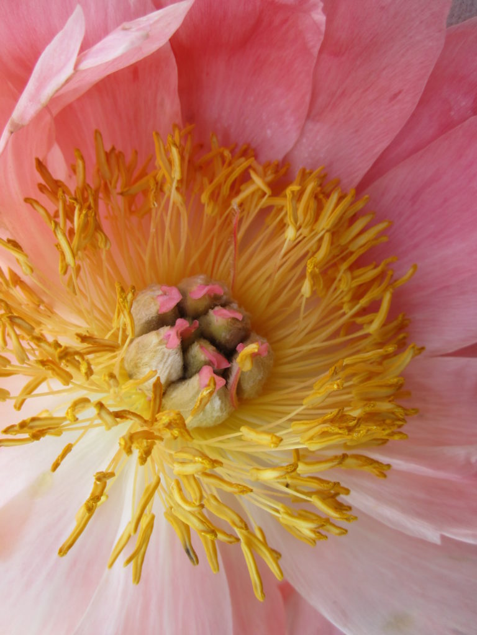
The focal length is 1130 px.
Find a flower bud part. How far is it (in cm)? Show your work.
Location: (190, 397)
Edges: (166, 392), (231, 412)
Size in pixels = √((231 - 166)² + (412 - 392)²) = 68 px
Real size ≈ 1.0 cm
Distance from the camera = focal length · real size / size in pixels = 1130 · 1.0 / 68 = 16.6 cm
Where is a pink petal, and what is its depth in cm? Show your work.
Location: (130, 111)
Edges: (61, 147), (176, 77)
Size in pixels = √((176 - 61)² + (147 - 77)²) = 135 px
Real size ≈ 2.0 cm
Distance from the camera = focal length · real size / size in pixels = 1130 · 2.0 / 135 = 16.7 cm
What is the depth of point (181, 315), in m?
0.18
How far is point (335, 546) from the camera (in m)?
0.18
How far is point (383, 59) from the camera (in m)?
0.17
